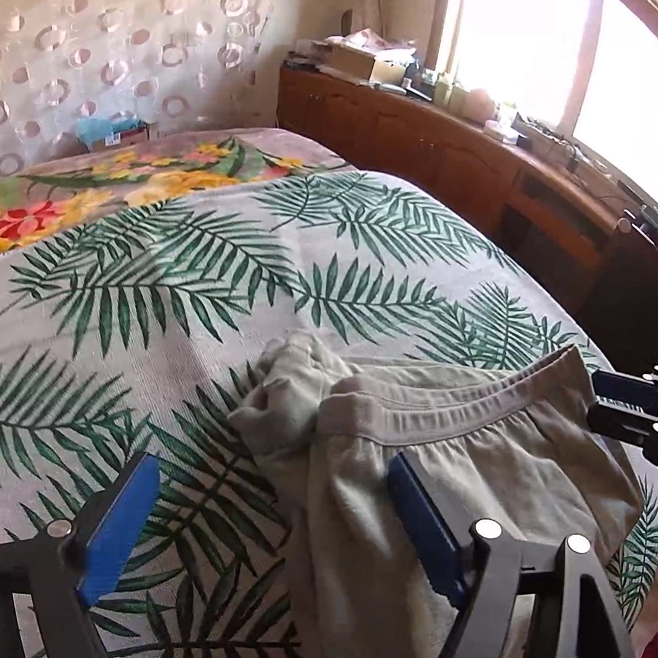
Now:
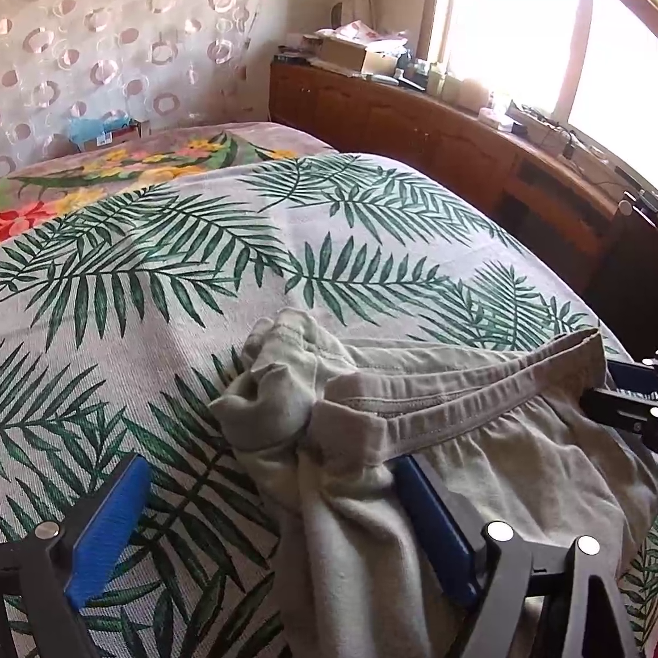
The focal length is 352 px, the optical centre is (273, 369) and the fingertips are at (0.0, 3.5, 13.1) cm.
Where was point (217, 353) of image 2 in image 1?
[234, 367]
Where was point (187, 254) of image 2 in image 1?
[204, 271]
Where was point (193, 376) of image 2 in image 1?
[212, 387]
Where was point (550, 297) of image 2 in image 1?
[541, 318]
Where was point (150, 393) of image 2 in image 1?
[173, 401]
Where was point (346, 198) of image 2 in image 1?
[352, 219]
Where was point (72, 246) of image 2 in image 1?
[93, 257]
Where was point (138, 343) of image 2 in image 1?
[161, 356]
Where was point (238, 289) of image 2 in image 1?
[251, 307]
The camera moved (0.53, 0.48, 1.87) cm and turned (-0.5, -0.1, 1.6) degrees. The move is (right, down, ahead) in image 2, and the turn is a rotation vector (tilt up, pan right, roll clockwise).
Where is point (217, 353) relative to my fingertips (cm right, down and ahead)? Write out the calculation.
Match in image 1: (234, 367)
Lens distortion: small
With the camera's turn undone = (234, 367) rotated by (0.5, 0.1, -1.6) degrees = (235, 365)
Shift in x = 235 - 217 = 18 px
Pixels from centre = 235 - 273 = -38 px
Depth = (focal length * move right - pixels from centre * move ahead) / shift = (352 * 0.53 - (-38) * 1.87) / 18 = (186.56 - (-71.06)) / 18 = 257.62 / 18 = 14.3 cm
Right of the camera = (x - centre x) * depth / focal length = (217 - 273) * 14.3 / 352 = -2.3 cm
Down from the camera = (y - centre y) * depth / focal length = (353 - 369) * 14.3 / 352 = -0.7 cm
From the fingertips = (right, down, depth) - fingertips = (-2.3, -0.7, 14.3) - (0.0, 3.5, 13.1) = (-2.3, -4.2, 1.2) cm
Would closing now pinch that exact spot? no
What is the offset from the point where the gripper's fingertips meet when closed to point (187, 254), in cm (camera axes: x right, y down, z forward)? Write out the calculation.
Match in image 1: (204, 271)
Lens distortion: too large to triangulate
Estimated depth: about 19.0 cm
Right of the camera: about -4.9 cm
Down from the camera: about -6.6 cm
From the fingertips = (right, down, depth) - fingertips = (-4.9, -6.6, 19.0) - (0.0, 3.5, 13.1) = (-4.9, -10.1, 5.9) cm
Would closing now pinch that exact spot? no
